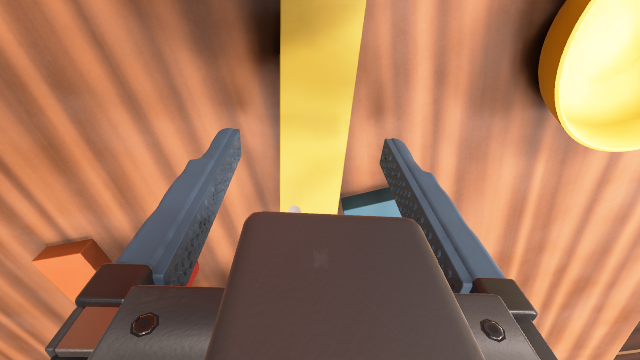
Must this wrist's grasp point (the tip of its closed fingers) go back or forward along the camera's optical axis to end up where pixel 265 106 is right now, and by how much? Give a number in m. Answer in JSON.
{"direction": "forward", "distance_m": 0.031}

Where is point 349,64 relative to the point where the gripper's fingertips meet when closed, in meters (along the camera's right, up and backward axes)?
(0.021, 0.048, -0.001)

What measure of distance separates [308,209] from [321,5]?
135mm

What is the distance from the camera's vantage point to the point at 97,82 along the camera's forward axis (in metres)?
0.19

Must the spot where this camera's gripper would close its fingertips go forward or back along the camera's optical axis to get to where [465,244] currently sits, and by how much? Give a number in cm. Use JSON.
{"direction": "back", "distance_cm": 7.3}

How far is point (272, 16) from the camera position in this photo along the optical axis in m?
0.17

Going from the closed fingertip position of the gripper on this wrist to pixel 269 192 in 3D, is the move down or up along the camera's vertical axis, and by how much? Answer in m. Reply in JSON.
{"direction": "down", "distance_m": 0.029}

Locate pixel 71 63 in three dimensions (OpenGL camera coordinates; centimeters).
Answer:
(-15.3, 7.2, -18.0)

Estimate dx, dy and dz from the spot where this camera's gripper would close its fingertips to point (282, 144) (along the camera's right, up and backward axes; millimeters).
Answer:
(-21, 5, -27)

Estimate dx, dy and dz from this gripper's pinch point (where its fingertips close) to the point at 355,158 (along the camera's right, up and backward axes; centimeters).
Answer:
(3.1, -0.3, -5.5)

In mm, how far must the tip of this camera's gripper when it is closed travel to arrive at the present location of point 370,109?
60

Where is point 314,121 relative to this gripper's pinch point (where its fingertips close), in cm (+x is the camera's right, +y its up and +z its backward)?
(0.1, 1.8, -1.9)

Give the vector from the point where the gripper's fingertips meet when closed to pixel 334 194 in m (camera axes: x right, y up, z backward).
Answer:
(0.015, -0.030, -0.050)

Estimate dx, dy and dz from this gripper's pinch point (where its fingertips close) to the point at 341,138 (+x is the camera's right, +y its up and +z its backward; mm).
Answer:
(19, 9, -26)

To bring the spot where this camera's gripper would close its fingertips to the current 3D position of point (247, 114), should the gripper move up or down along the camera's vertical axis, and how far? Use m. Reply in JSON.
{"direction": "up", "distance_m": 0.026}

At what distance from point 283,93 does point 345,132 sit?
0.05 metres

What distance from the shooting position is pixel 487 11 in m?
0.17

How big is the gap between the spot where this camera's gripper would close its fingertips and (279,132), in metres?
0.05

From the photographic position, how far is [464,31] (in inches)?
7.00

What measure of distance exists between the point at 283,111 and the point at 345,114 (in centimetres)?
3.9
